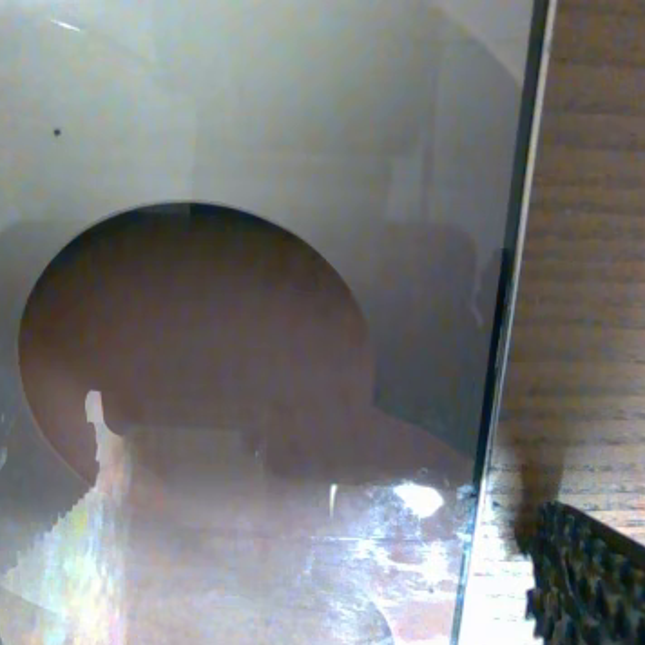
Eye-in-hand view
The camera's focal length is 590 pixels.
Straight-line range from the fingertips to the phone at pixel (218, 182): 0.057 meters.
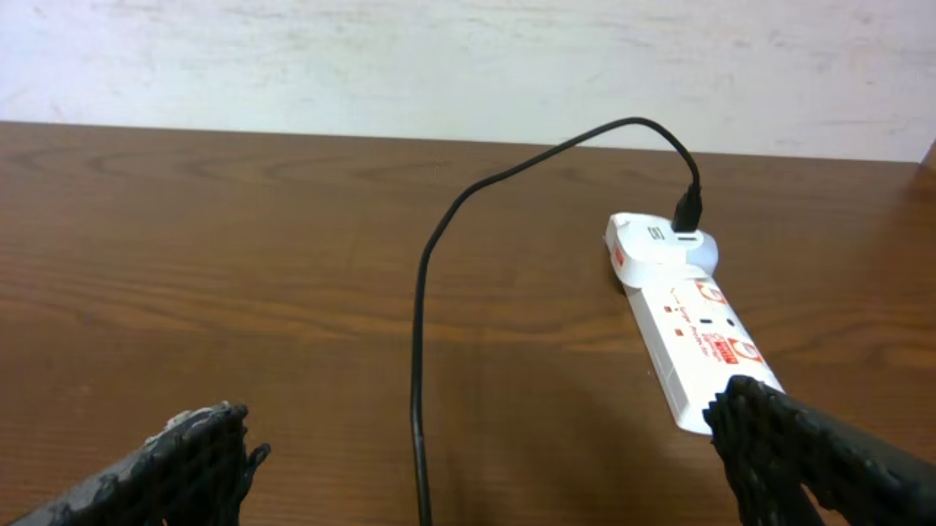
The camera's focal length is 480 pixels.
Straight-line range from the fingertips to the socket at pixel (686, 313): 0.252 meters.
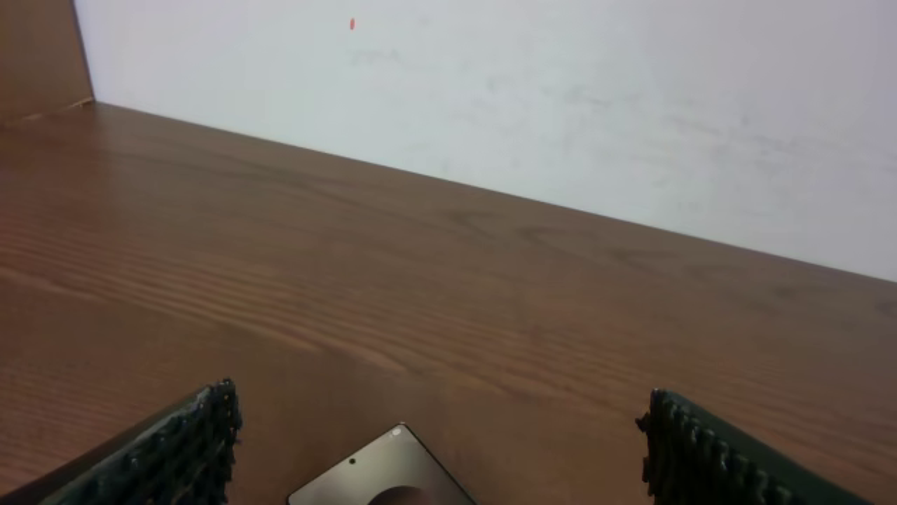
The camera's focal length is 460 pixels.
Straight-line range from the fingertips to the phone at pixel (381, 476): 0.173 meters.
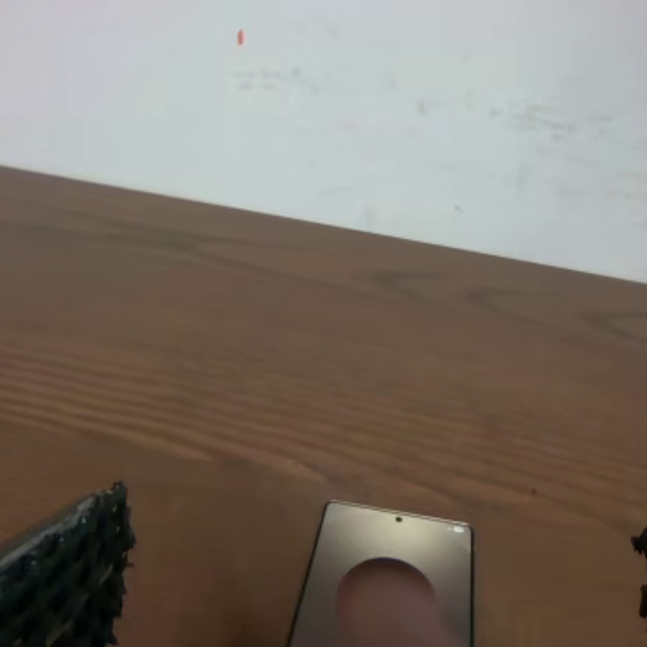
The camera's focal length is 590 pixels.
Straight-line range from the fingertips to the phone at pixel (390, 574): 0.204 meters.
